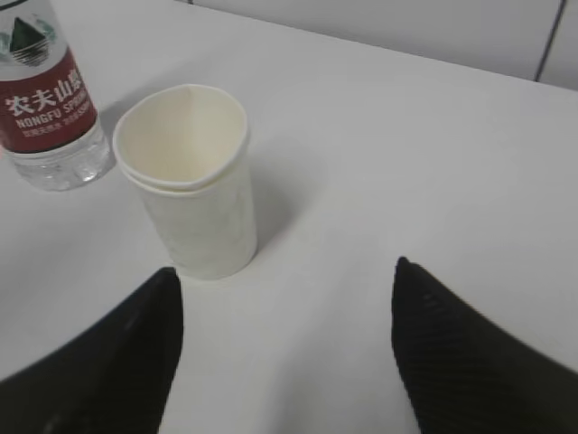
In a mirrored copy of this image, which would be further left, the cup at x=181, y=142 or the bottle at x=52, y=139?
The cup.

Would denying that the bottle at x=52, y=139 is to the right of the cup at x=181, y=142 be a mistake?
No.

